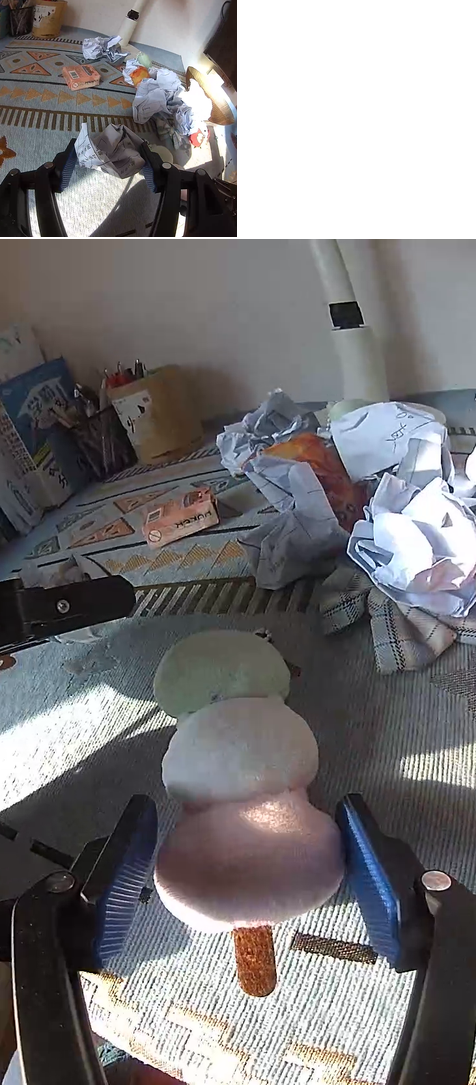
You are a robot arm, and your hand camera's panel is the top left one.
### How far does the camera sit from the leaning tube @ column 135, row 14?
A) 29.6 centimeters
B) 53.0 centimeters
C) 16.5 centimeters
A

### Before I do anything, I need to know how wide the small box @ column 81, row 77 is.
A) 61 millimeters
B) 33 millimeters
A

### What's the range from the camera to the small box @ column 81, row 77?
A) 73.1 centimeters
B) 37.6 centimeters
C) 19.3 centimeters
C

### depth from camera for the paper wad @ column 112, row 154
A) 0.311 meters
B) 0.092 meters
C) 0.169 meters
B

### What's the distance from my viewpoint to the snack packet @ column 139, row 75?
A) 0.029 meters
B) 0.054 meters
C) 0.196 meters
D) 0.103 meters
C

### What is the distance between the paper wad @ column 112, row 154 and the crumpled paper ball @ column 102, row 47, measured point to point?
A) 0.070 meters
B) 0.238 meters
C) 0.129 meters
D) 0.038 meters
B

